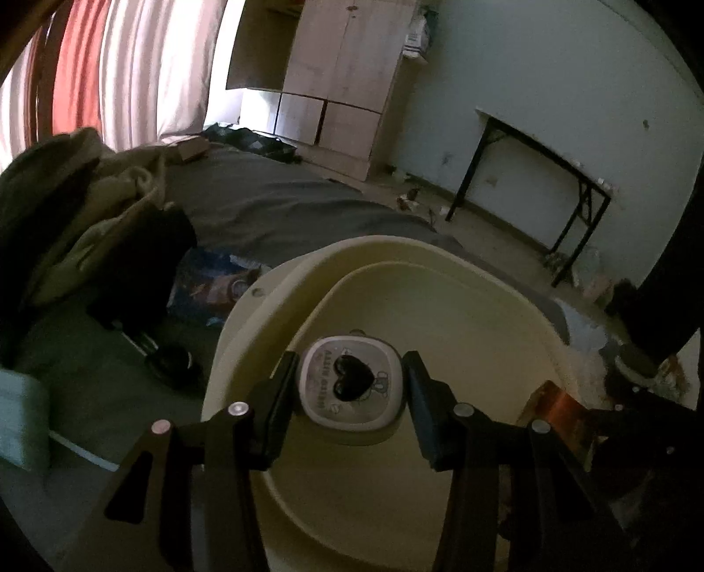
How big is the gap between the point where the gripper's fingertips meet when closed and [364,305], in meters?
0.070

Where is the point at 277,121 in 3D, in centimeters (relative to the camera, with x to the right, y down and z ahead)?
(-49.4, -118.0, 161.1)

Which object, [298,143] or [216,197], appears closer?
[216,197]

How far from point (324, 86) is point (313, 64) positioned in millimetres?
191

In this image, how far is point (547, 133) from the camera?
123.8 cm

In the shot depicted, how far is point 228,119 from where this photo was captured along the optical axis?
5.539 feet

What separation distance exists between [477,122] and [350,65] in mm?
919

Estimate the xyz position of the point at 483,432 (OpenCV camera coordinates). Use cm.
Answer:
(3.9, 4.1, 6.4)

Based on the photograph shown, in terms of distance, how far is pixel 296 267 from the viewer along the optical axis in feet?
0.583

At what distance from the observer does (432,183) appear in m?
1.861

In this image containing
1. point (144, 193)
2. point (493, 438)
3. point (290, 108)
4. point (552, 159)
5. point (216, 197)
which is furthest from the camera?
point (290, 108)

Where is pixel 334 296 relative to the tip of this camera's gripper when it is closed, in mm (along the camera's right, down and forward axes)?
(-9, -31, 47)

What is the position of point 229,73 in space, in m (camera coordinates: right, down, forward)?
(-0.772, -1.401, 1.225)

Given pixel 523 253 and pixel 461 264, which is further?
pixel 523 253

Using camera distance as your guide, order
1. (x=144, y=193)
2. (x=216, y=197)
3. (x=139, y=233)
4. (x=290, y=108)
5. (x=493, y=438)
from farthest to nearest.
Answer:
(x=290, y=108) → (x=216, y=197) → (x=144, y=193) → (x=139, y=233) → (x=493, y=438)

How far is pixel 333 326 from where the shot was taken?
17.1cm

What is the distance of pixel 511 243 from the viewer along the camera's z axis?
5.460 feet

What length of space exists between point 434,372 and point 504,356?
0.075 meters

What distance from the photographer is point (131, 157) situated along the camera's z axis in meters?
0.227

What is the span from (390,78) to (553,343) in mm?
1607

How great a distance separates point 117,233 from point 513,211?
2161 mm

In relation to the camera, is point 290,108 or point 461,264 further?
point 290,108

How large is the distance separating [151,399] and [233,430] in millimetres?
109

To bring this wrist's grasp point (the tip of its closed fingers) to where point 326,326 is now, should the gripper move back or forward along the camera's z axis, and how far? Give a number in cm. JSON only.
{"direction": "forward", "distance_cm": 3.6}

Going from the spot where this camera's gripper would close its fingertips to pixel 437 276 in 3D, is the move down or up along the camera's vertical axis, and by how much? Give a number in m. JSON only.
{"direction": "up", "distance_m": 0.047}

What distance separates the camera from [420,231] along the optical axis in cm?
30.8

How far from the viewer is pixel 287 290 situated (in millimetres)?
161
